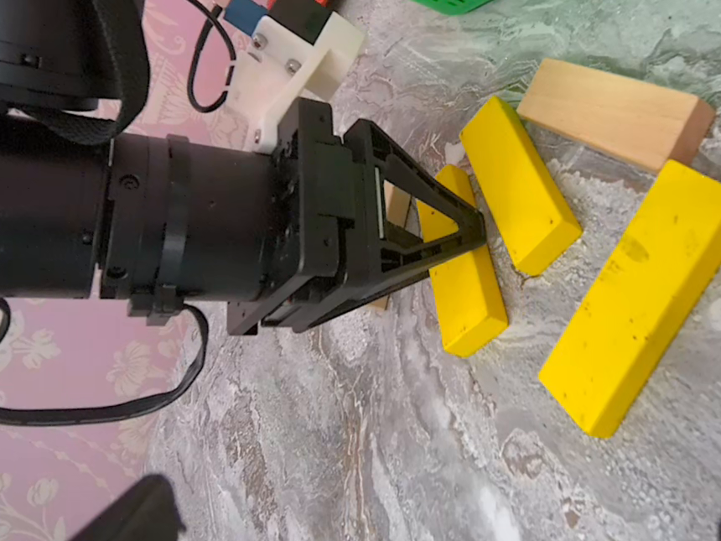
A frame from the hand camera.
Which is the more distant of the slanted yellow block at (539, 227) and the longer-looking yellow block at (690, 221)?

slanted yellow block

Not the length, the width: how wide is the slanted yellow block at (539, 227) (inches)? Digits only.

1.3

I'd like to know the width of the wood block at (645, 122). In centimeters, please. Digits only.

3.0

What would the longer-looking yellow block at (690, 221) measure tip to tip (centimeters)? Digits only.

8.9

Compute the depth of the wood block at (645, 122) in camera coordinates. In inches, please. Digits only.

8.5

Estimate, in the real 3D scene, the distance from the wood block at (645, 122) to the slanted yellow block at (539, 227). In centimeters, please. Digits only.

5.8

